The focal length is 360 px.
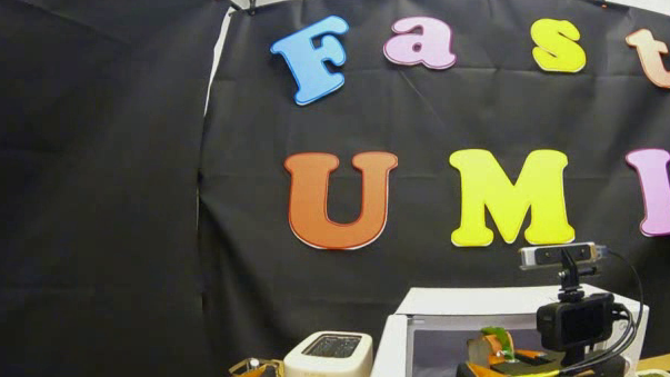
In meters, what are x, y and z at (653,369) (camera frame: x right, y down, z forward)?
(0.679, 0.433, 0.430)

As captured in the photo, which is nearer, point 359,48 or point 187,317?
point 187,317

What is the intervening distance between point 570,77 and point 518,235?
1.866ft

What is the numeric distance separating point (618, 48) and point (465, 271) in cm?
96.3

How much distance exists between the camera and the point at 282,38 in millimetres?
1077

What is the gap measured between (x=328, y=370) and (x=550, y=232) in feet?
2.263

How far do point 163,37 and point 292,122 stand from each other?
19.64 inches

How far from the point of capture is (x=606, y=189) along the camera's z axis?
2.452ft

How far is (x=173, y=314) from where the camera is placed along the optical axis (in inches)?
32.81

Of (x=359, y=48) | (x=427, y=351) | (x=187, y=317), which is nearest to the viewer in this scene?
(x=427, y=351)

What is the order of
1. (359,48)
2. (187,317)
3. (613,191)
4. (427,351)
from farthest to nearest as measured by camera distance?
(359,48)
(187,317)
(613,191)
(427,351)

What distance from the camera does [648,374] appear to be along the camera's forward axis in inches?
16.43

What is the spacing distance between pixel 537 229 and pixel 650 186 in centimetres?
38.3

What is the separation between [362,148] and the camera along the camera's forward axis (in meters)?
0.954

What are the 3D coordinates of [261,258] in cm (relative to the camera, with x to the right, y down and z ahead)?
(-20.3, 21.3, 93.8)

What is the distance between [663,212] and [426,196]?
695 millimetres

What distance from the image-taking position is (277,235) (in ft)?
3.094

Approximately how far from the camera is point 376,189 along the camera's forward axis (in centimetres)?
91.7

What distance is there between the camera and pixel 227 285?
968mm

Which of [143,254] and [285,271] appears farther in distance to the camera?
[285,271]

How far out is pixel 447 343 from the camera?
0.426 meters

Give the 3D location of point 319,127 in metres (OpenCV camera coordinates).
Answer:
(-0.046, -0.197, 0.993)
